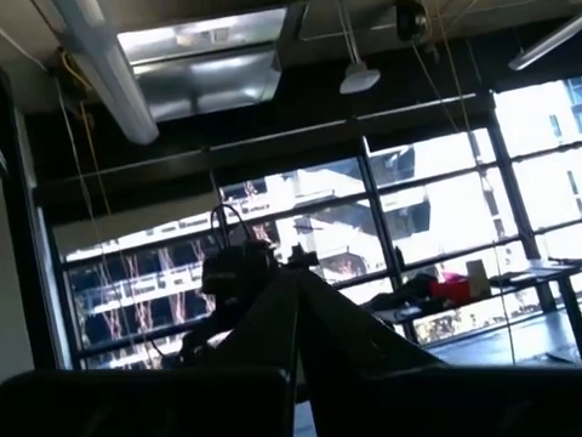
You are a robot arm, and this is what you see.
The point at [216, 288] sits 659 millimetres from the camera.
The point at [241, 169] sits 3668 millimetres from the camera.
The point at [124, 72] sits 1850 millimetres from the camera.
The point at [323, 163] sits 3832 millimetres from the camera.
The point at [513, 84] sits 4233 millimetres from the camera.
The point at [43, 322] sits 758 millimetres from the camera.
